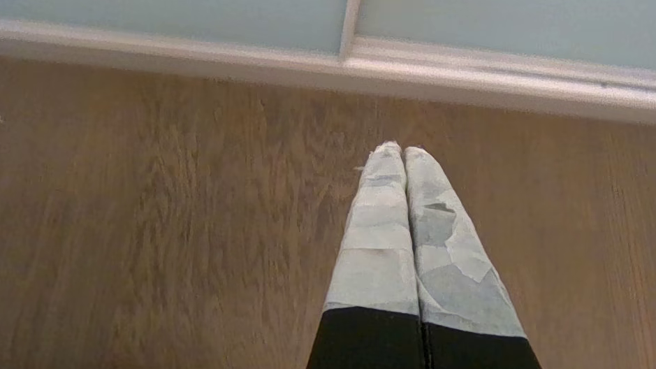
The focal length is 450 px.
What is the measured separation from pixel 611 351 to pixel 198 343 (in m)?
0.670

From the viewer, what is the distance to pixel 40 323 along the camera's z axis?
0.677 m

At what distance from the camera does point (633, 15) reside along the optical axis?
582 millimetres

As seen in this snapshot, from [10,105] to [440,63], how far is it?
0.705 metres

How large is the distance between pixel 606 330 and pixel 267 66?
2.390 ft

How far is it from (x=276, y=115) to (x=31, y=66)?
0.415 metres

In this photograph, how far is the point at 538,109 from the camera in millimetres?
814

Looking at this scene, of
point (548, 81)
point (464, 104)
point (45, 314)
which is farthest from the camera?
point (464, 104)

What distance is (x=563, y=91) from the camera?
0.756m

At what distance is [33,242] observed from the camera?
0.708 m

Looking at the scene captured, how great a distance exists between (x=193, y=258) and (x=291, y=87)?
1.101ft

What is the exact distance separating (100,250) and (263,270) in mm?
247

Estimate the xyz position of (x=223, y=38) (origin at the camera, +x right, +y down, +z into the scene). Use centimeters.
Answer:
(-16.6, -23.2, 72.7)

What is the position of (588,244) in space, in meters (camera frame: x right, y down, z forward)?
(0.466, 0.107, 0.771)

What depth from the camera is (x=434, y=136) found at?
0.804 m

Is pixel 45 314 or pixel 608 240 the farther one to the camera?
pixel 608 240

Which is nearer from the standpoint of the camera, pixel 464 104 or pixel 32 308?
pixel 32 308

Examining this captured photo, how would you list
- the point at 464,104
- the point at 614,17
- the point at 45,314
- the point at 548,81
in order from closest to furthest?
1. the point at 614,17
2. the point at 45,314
3. the point at 548,81
4. the point at 464,104

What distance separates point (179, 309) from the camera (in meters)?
0.697

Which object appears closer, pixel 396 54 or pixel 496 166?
pixel 396 54

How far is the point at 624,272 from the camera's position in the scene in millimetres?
762

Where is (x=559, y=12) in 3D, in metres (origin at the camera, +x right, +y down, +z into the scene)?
(0.313, -0.232, 0.582)

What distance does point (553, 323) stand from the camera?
28.60 inches
